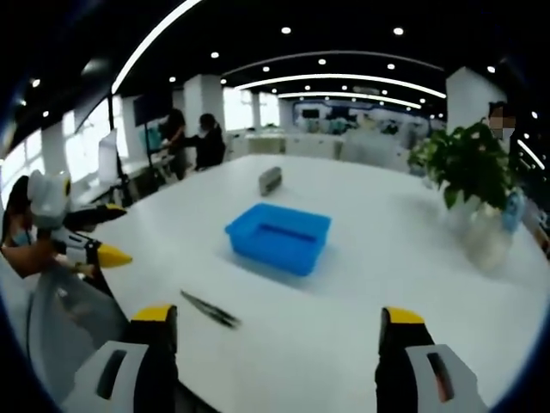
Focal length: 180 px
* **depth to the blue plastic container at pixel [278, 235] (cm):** 39.4
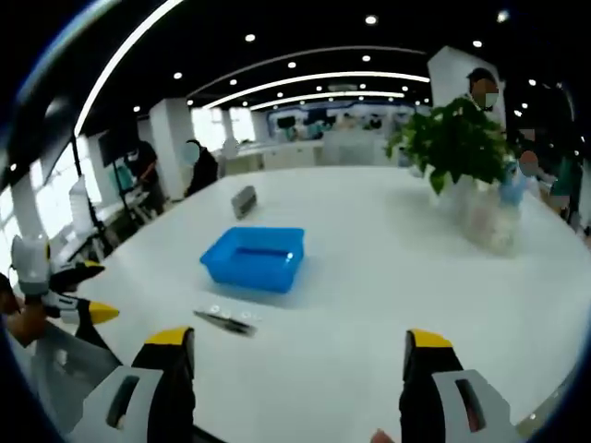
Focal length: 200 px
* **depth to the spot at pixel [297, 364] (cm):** 19.9
